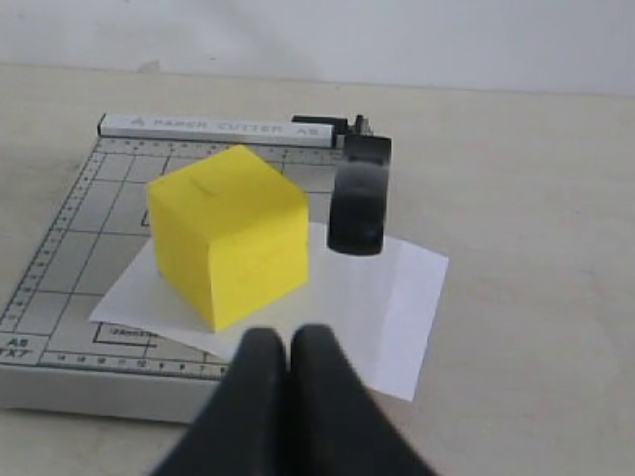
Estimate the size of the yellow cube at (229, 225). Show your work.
Physical size ≈ 8.4 cm
Edges: (203, 161), (263, 306)
Size in pixels = sqrt((263 - 203)^2 + (306 - 161)^2) = 157 px
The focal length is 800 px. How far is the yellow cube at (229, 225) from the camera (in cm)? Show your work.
Distance from the camera = focal length * physical size / size in pixels = 800 * 8.4 / 157 = 42.8 cm
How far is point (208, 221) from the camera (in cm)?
39.6
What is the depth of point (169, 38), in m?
0.701
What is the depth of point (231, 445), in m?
0.083
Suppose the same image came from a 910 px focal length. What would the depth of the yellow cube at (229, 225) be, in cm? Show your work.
Distance from the camera = focal length * physical size / size in pixels = 910 * 8.4 / 157 = 48.7 cm
